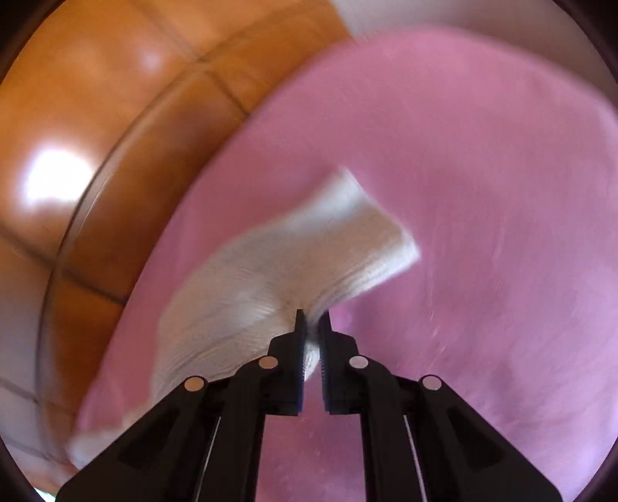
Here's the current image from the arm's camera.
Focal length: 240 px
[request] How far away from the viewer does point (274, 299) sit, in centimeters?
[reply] 14.2 cm
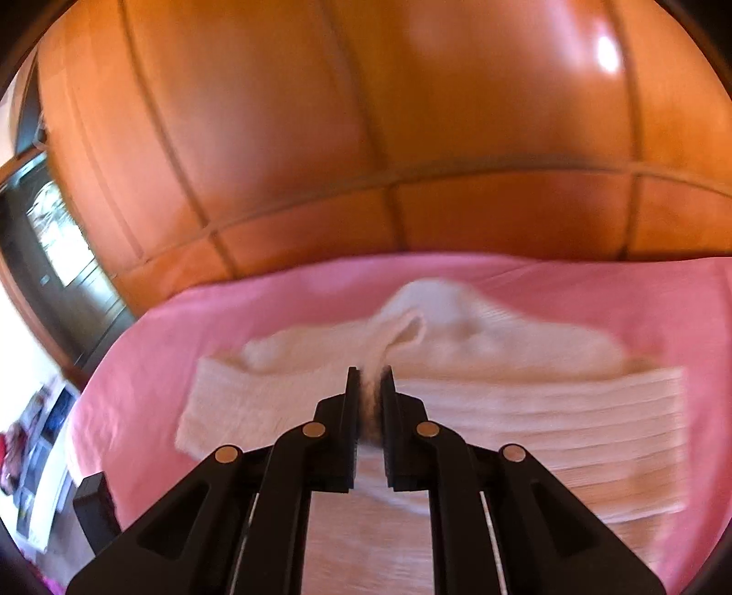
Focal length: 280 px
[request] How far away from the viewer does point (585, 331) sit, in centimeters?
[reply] 20.0 cm
